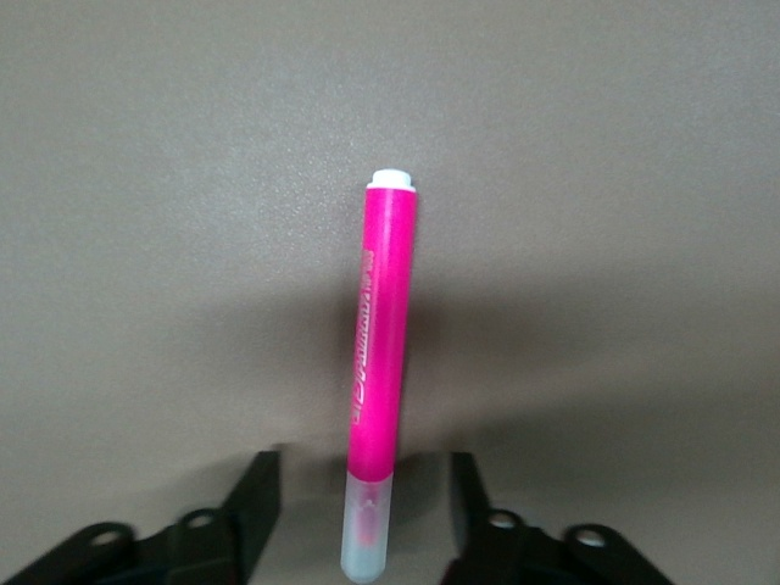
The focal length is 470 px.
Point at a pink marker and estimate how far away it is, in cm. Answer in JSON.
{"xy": [391, 195], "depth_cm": 13.0}
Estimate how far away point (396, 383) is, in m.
0.143
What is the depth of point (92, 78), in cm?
14.0
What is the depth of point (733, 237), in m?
0.148
